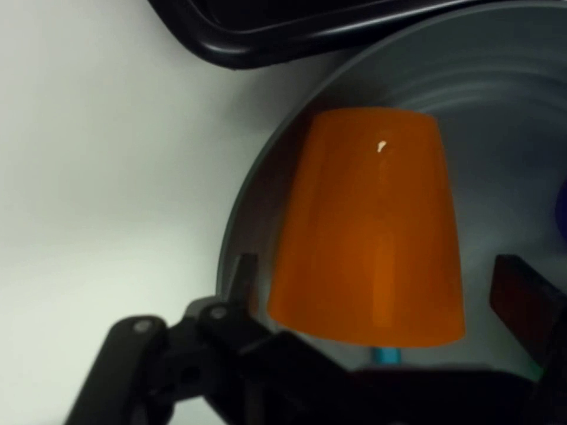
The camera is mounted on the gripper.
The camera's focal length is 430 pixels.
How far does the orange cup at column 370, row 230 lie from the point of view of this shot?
~5.7 inches
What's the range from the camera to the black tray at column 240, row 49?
~6.7 inches
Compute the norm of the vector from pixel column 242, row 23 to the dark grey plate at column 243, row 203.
~3.2 inches
